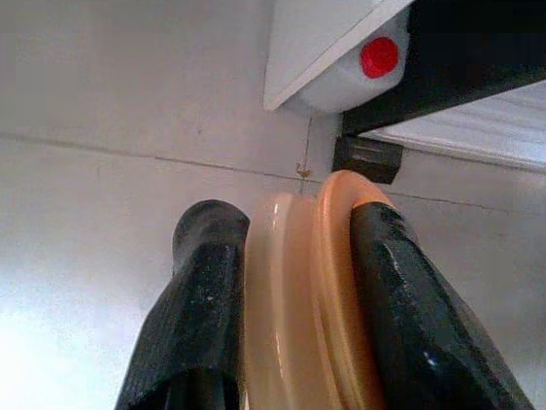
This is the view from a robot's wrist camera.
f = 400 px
Operator: Could you check which is nearer to the camera, the surface at (332,189) or the surface at (179,184)?
Robot: The surface at (332,189) sits closer.
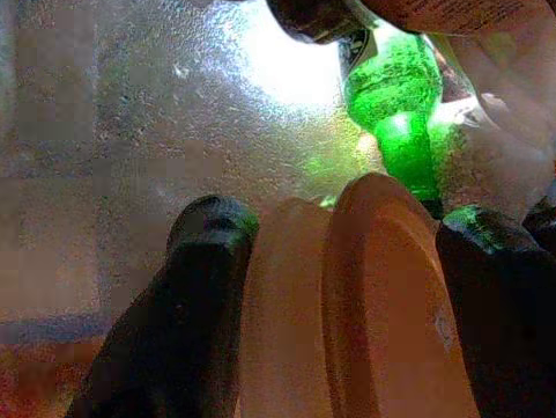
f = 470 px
Operator: Could you check which is nearer to the camera, the surface at (371,101) or the surface at (479,48)?
Robot: The surface at (479,48) sits closer.
